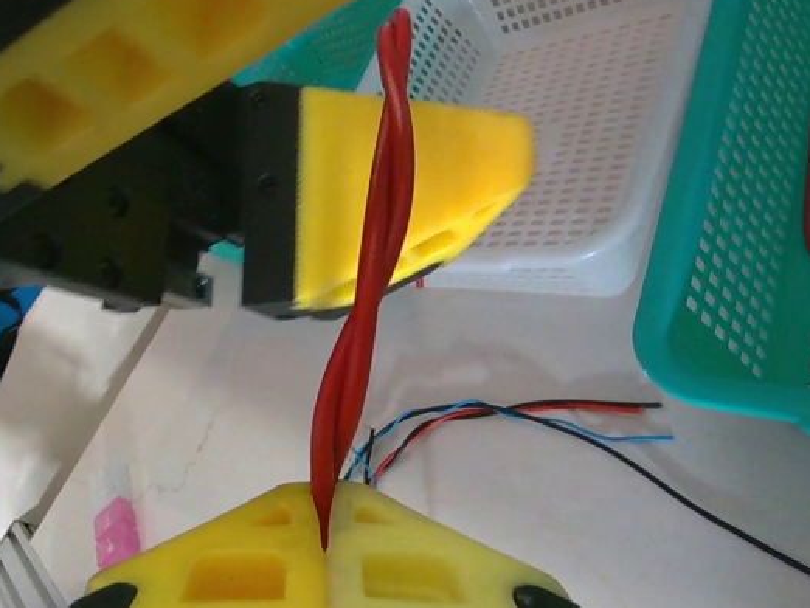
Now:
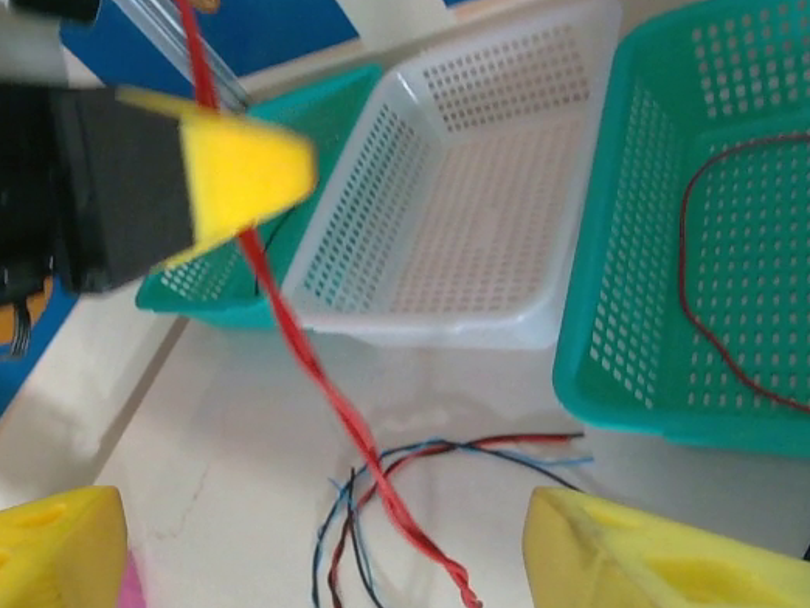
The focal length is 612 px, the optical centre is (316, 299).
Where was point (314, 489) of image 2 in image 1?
hidden
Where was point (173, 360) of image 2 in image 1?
hidden
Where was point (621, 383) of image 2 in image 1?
[724, 344]
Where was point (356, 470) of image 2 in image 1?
[375, 432]
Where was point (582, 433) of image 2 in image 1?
[659, 403]
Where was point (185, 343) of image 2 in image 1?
hidden
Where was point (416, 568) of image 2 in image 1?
hidden
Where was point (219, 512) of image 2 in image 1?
[224, 468]
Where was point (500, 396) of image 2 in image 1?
[554, 352]
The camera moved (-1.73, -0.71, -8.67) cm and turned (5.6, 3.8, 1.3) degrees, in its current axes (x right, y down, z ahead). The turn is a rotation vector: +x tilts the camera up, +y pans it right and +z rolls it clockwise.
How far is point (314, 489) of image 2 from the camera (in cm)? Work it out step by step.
Match in image 1: hidden, so can't triangulate
Depth ≈ 55.6 cm
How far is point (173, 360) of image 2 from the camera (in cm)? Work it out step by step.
Match in image 1: hidden, so can't triangulate
Depth ≈ 82.5 cm
